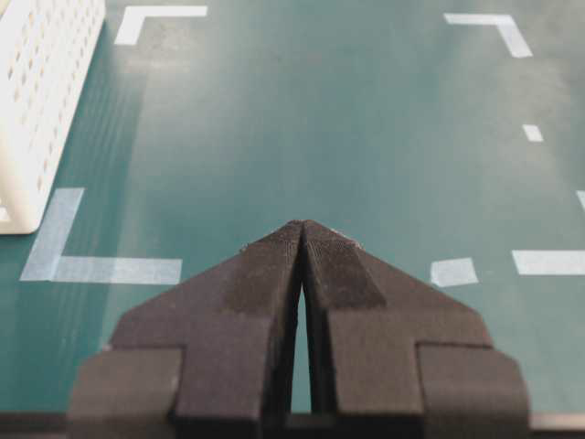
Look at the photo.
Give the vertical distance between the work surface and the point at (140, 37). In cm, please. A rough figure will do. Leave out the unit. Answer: 0
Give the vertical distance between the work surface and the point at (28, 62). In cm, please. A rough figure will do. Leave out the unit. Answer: 8
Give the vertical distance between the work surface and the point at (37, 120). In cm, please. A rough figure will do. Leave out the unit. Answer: 5
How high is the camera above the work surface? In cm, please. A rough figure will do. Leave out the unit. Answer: 26
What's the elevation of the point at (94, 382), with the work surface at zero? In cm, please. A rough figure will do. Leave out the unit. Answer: 20
